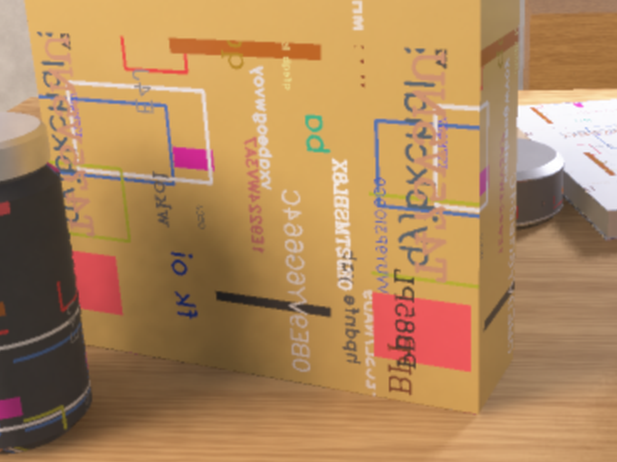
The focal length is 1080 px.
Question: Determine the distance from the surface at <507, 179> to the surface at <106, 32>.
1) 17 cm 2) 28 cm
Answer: 1

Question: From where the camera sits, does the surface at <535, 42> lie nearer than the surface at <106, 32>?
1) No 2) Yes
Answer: 1

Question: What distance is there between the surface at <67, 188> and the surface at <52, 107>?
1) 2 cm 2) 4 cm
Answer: 2

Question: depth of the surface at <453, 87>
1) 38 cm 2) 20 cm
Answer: 1

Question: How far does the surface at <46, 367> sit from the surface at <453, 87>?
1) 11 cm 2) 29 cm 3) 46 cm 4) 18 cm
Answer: 4

